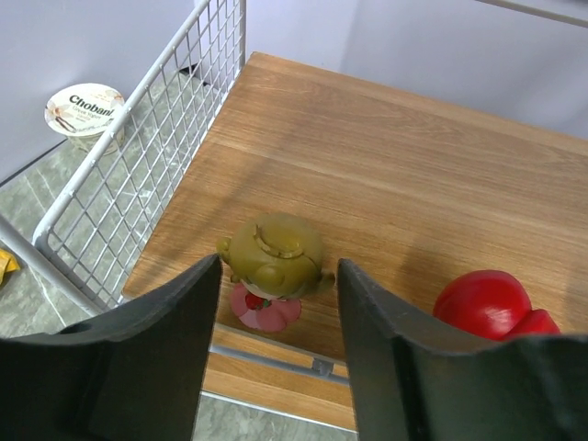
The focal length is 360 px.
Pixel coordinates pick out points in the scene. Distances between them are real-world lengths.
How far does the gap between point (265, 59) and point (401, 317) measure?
0.222m

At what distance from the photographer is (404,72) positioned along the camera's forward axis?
1.408 feet

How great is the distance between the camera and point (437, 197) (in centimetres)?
20.6

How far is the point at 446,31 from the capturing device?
37.6 centimetres

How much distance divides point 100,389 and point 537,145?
277mm

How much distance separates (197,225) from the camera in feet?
0.591

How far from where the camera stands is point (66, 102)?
461 millimetres

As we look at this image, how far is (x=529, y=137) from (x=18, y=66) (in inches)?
20.22

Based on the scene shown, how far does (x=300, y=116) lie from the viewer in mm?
227

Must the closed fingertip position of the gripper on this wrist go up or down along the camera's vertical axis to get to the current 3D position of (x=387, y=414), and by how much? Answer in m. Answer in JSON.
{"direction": "down", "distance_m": 0.022}

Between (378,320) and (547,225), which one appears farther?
(547,225)

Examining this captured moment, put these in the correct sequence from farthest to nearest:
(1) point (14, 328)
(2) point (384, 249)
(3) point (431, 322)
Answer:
(1) point (14, 328) > (2) point (384, 249) > (3) point (431, 322)

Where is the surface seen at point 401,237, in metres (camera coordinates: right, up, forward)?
(0.058, -0.008, 0.190)

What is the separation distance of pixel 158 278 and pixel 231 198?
0.179 feet

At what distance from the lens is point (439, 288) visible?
17.7cm

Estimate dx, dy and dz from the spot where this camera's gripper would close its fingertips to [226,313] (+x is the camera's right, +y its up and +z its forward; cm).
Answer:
(-2.3, -2.2, 0.9)

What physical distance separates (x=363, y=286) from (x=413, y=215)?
0.102 m

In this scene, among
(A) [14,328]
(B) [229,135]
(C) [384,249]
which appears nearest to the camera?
(C) [384,249]

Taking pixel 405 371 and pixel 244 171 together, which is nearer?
pixel 405 371

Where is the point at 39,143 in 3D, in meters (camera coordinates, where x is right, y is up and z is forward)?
(-0.338, 0.106, 0.474)

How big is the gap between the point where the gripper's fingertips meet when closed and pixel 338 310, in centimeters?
4.0

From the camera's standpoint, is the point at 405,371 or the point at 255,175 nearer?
the point at 405,371

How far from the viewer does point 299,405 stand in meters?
0.358

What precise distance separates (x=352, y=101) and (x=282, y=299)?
0.494 feet

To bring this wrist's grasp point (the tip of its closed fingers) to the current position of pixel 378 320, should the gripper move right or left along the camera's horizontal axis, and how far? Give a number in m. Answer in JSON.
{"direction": "right", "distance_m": 0.026}

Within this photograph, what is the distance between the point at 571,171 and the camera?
0.750 feet

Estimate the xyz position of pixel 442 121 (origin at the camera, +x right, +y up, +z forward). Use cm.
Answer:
(10.0, 6.8, 23.9)
